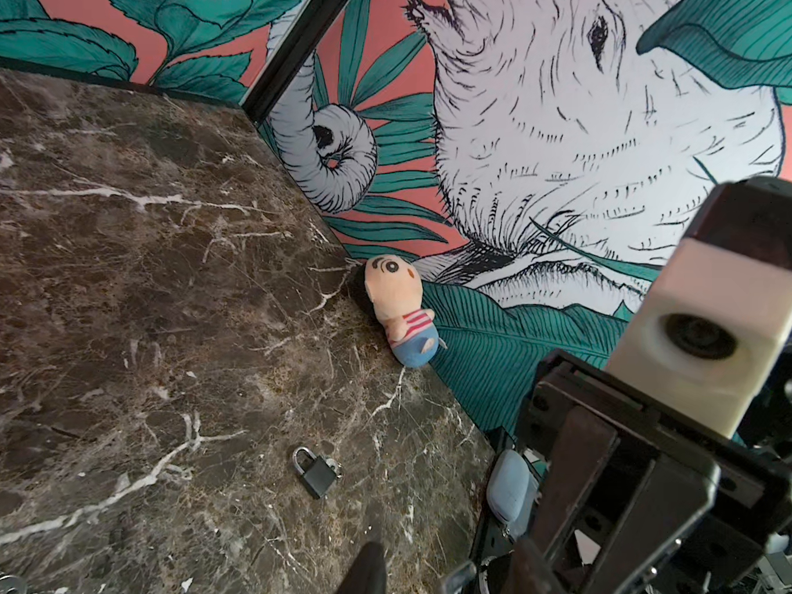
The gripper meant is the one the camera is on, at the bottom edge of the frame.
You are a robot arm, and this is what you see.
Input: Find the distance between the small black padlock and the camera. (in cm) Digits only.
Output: 40.4
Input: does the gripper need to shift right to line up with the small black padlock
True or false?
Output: False
